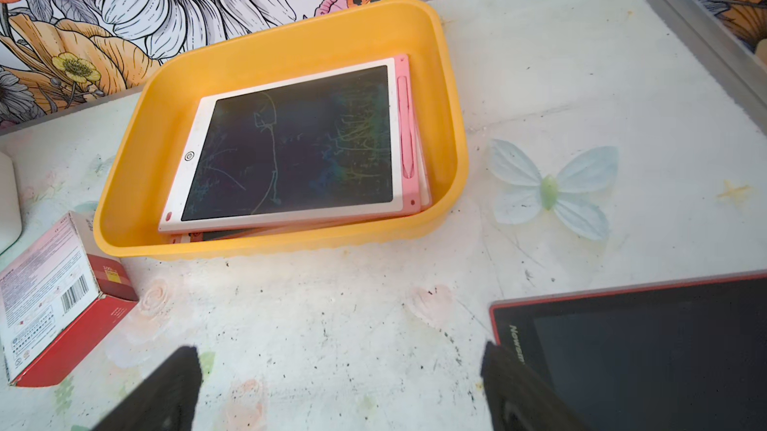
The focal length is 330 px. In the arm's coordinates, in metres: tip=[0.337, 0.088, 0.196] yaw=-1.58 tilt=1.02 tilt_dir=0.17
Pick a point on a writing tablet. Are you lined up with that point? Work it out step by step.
Writing tablet: at (291, 144)
Where the gripper would land if lowered vertically: (411, 373)
Error right in the picture ≈ -0.109 m
Error up in the picture ≈ 0.206 m
Picture right, in the arm's axes = (cos(yaw), sin(yaw)) = (cos(-1.58), sin(-1.58)) = (-0.009, -1.000)
Picture up, in the arm's axes = (-sin(yaw), cos(yaw)) = (1.000, -0.009)
Move = error right · picture right + error up · picture up = -0.109 · (-0.009, -1.000) + 0.206 · (1.000, -0.009) = (0.207, 0.107) m
New position = tip + move = (0.337, 0.088) + (0.207, 0.107) = (0.544, 0.195) m
Length of the move = √(0.207² + 0.107²) = 0.233 m
Lined up (within 0.02 m)? 0.233 ≥ 0.02, so no
